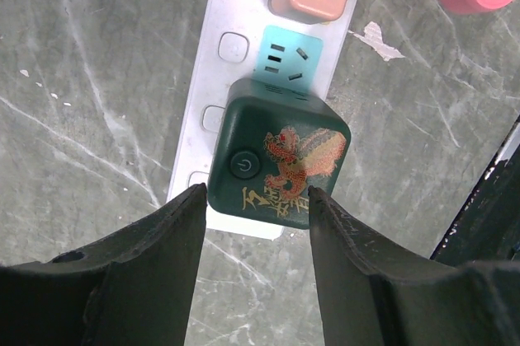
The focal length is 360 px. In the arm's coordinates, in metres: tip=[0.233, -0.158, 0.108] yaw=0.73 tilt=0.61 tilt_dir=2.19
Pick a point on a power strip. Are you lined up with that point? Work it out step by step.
Power strip: pixel (234, 49)
Going straight down, the gripper lands at: (256, 182)
Offset right in the picture: about -0.011 m
Offset up in the picture: about 0.057 m
Picture right, in the arm's axes = (cos(yaw), sin(yaw)) = (cos(0.73), sin(0.73)) = (0.745, 0.667)
Picture up, in the arm's axes = (-sin(yaw), cos(yaw)) = (-0.667, 0.745)
Move = offset right * picture right + offset up * picture up = -0.011 * (0.745, 0.667) + 0.057 * (-0.667, 0.745) = (-0.046, 0.035) m
Goal = tip + move = (0.233, -0.158) + (-0.046, 0.035) = (0.187, -0.123) m
Length of the move = sqrt((-0.046)^2 + 0.035^2) = 0.058 m
Lined up (within 0.02 m)? 0.058 >= 0.02, so no
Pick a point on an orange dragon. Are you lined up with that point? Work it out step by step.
Orange dragon: pixel (304, 158)
Going straight down, the gripper lands at: (256, 182)
Offset right in the picture: about 0.021 m
Offset up in the picture: about 0.011 m
Picture right, in the arm's axes = (cos(yaw), sin(yaw)) = (cos(0.73), sin(0.73)) = (0.745, 0.667)
Picture up, in the arm's axes = (-sin(yaw), cos(yaw)) = (-0.667, 0.745)
Move = offset right * picture right + offset up * picture up = 0.021 * (0.745, 0.667) + 0.011 * (-0.667, 0.745) = (0.008, 0.022) m
Goal = tip + move = (0.233, -0.158) + (0.008, 0.022) = (0.241, -0.136) m
Length of the move = sqrt(0.008^2 + 0.022^2) = 0.023 m
Lined up (within 0.02 m)? 0.023 >= 0.02, so no
